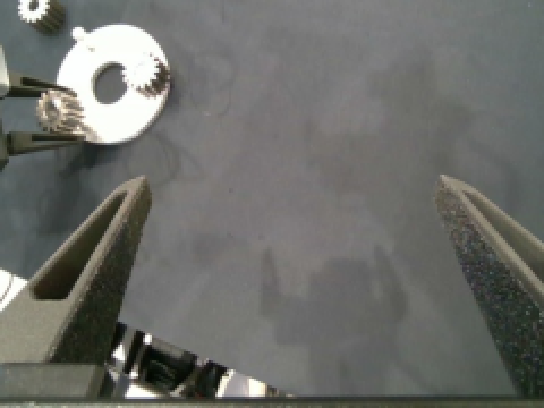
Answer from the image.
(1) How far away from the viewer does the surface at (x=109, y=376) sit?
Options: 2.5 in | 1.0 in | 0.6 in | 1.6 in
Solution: 2.5 in
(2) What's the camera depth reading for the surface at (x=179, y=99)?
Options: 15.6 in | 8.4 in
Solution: 15.6 in
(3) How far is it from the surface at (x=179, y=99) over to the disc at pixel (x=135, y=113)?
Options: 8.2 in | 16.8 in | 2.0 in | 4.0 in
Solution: 2.0 in
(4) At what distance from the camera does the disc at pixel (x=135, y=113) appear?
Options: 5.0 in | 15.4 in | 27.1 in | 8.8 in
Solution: 15.4 in
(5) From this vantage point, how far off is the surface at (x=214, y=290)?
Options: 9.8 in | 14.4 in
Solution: 14.4 in
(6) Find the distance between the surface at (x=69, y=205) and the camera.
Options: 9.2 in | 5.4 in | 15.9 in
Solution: 15.9 in
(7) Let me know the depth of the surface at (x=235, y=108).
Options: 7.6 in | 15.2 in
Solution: 15.2 in
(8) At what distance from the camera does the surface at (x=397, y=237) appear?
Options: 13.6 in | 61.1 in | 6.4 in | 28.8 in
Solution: 13.6 in
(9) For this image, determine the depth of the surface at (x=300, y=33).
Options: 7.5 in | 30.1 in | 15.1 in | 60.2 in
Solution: 15.1 in
